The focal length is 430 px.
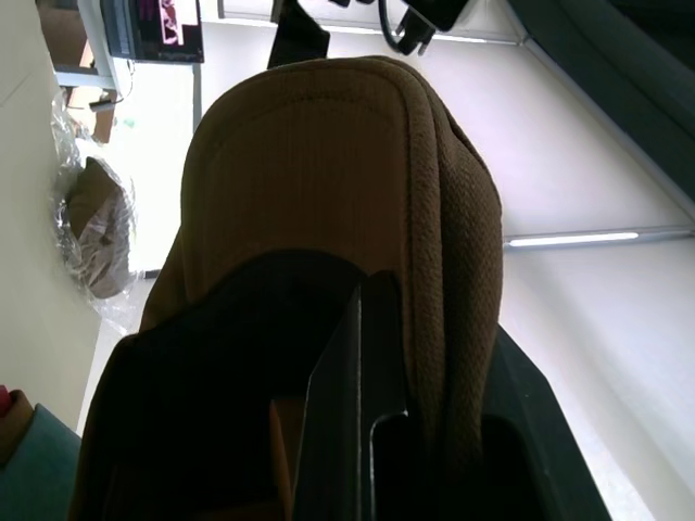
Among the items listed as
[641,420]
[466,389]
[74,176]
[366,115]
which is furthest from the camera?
[641,420]

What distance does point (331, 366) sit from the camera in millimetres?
66

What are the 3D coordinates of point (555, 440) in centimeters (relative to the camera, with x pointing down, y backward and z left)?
(2.4, -5.7, -2.8)

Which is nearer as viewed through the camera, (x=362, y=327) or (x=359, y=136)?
(x=362, y=327)

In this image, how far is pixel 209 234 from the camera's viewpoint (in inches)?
5.28

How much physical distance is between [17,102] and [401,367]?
0.589 meters

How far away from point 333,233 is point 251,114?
1.56 inches

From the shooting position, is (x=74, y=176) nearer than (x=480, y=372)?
No

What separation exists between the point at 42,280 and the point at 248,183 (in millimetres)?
479

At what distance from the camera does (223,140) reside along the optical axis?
0.122 m

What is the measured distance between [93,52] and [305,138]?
119.1 cm

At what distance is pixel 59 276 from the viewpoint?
51.7cm

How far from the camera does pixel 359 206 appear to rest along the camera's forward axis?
0.103m

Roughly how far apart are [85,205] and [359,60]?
1.850 ft

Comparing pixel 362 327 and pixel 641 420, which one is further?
pixel 641 420

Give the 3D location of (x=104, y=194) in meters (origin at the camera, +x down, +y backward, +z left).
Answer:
(-0.087, -0.563, 0.314)

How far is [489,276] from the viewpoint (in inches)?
2.63

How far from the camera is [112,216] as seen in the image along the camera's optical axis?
566mm

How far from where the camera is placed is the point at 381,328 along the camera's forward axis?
0.219ft

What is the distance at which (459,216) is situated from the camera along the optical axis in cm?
6.9

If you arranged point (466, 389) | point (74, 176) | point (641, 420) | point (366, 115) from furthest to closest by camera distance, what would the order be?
point (641, 420), point (74, 176), point (366, 115), point (466, 389)

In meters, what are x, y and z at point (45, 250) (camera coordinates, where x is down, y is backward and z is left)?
(-0.012, -0.492, 0.345)

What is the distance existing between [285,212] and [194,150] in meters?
0.037
